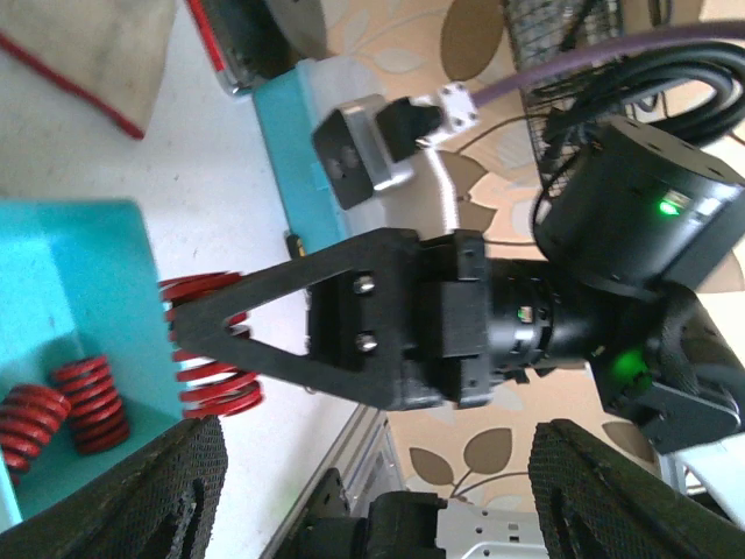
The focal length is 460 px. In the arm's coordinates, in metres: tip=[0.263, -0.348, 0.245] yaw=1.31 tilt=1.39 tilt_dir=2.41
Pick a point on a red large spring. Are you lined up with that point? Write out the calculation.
Red large spring: at (35, 410)
Where the gripper would land if lowered straight down: left of the picture
Error right in the picture ≈ 0.047 m
Error up in the picture ≈ 0.053 m
Picture right, in the arm's axes = (cos(yaw), sin(yaw)) = (cos(1.31), sin(1.31)) = (0.258, 0.966)
Picture up, in the arm's axes = (-sin(yaw), cos(yaw)) = (-0.966, 0.258)
Move = error right × picture right + error up × picture up = 0.047 × (0.258, 0.966) + 0.053 × (-0.966, 0.258) = (-0.039, 0.059) m
Target = tip + move = (0.263, -0.348) + (-0.039, 0.059) = (0.224, -0.289) m
Distance to move = √((-0.039)² + 0.059²) = 0.071 m
Lined up (within 0.02 m)? 0.071 ≥ 0.02, so no
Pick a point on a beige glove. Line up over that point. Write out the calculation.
Beige glove: at (99, 49)
Where the gripper would land if lowered straight down: left of the picture
Error right in the picture ≈ -0.019 m, ignoring height (the point only appears right of the landing spot because of the viewpoint)
Error up in the picture ≈ 0.294 m
Picture right, in the arm's axes = (cos(yaw), sin(yaw)) = (cos(1.31), sin(1.31)) = (0.258, 0.966)
Picture up, in the arm's axes = (-sin(yaw), cos(yaw)) = (-0.966, 0.258)
Move = error right × picture right + error up × picture up = -0.019 × (0.258, 0.966) + 0.294 × (-0.966, 0.258) = (-0.289, 0.057) m
Target = tip + move = (0.263, -0.348) + (-0.289, 0.057) = (-0.026, -0.291) m
Distance to move = √((-0.289)² + 0.057²) = 0.295 m
Lined up to begin with (within 0.02 m)? 0.295 ≥ 0.02, so no
